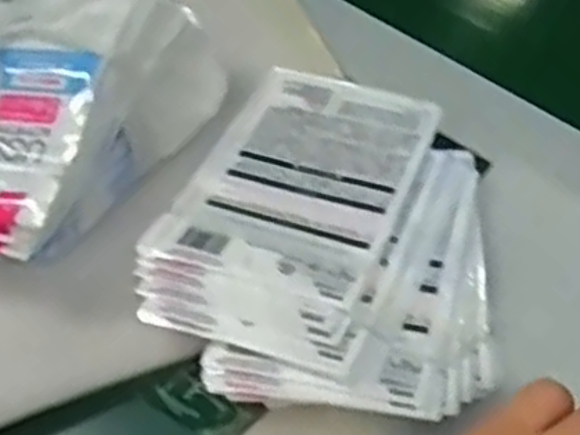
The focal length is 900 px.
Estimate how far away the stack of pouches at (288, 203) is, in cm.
44.5
